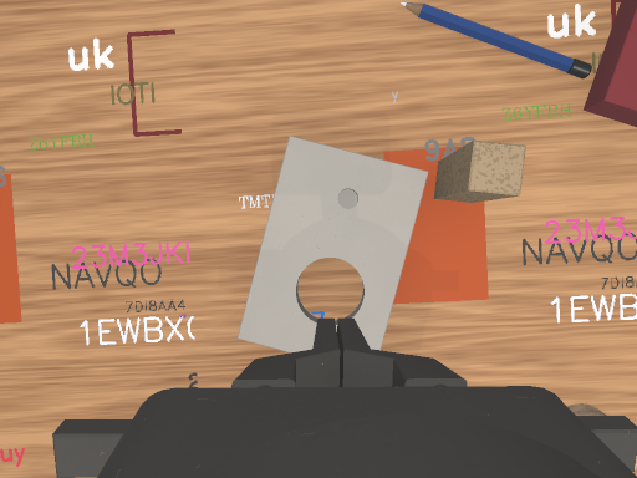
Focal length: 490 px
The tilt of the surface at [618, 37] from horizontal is 90°.
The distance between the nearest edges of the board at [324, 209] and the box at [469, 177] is 0.7 cm.
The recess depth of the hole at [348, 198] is 0.6 cm.
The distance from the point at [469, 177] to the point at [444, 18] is 11.5 cm.
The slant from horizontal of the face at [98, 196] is 0°.
